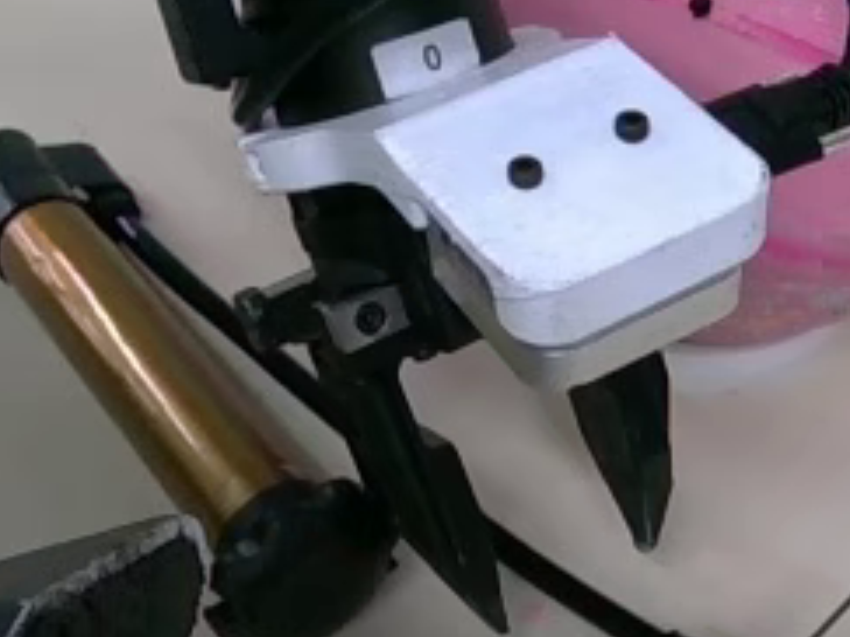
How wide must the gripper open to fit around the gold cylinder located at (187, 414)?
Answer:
around 28mm
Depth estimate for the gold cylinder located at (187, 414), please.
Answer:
around 315mm
